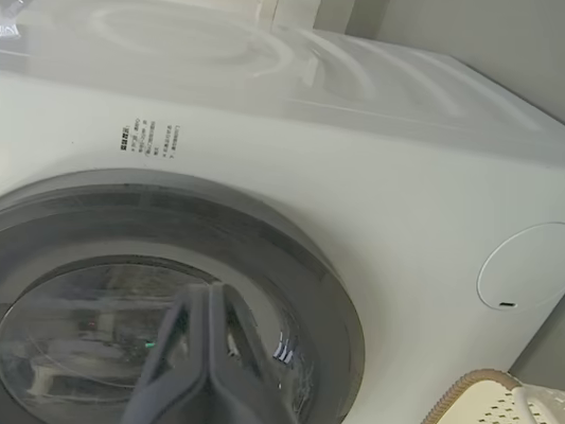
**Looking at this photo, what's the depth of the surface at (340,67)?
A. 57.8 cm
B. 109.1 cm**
A.

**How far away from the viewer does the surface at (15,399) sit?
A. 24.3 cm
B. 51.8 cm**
B.

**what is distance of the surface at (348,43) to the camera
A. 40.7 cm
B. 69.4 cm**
B.

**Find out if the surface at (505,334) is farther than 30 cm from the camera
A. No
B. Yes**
B.

